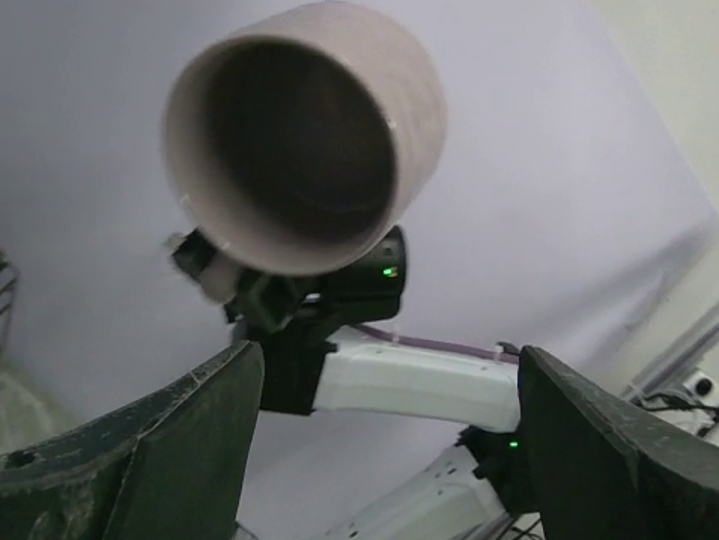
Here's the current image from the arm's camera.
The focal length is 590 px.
Prompt: How far would I have to move to get from pixel (445, 215) to pixel (617, 516) in a straight line, in inches? Roughly is fine.
Response: 29

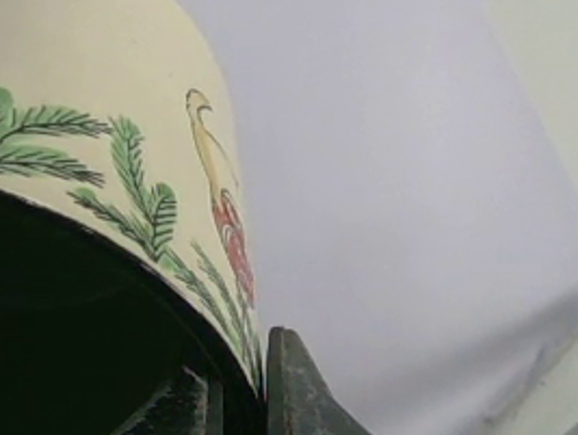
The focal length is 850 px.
Prompt: How far would I have to move to get from pixel (137, 107) to pixel (416, 178) in a straight line, in inches? Roughly is fine.
Response: 30

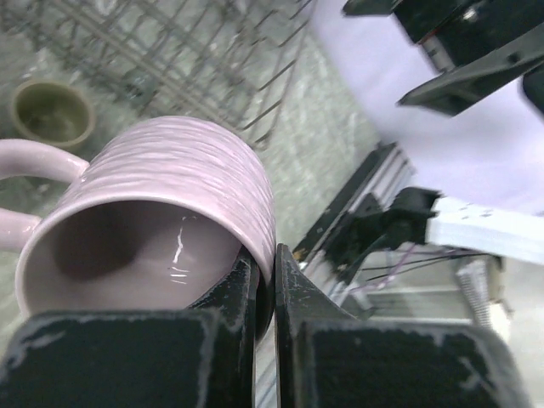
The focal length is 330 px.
Prompt: How far would I have to move to get from pixel (378, 129) to pixel (540, 137) in a straight line, in inches? Roughly is fine.
Response: 12

